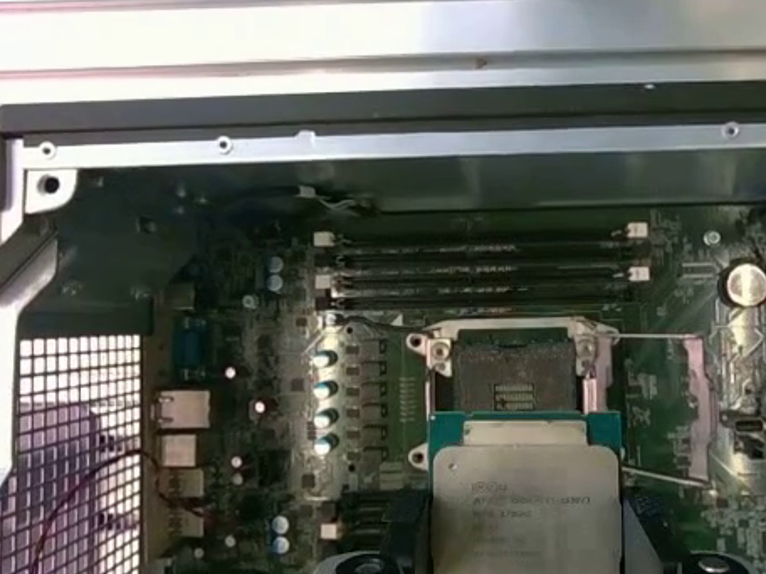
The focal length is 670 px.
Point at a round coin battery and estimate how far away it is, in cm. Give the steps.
Position in the image: (746, 284)
Edges: (744, 260), (744, 307)
Span in the image = 307 − 260 = 47 px
True span ≈ 2.3 cm
Depth = focal length × true span / span in the image = 670 × 2.3 / 47 = 32.8 cm
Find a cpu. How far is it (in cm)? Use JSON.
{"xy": [521, 529], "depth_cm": 15.1}
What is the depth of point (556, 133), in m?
0.18
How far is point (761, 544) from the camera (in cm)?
31.4
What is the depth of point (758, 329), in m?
0.32
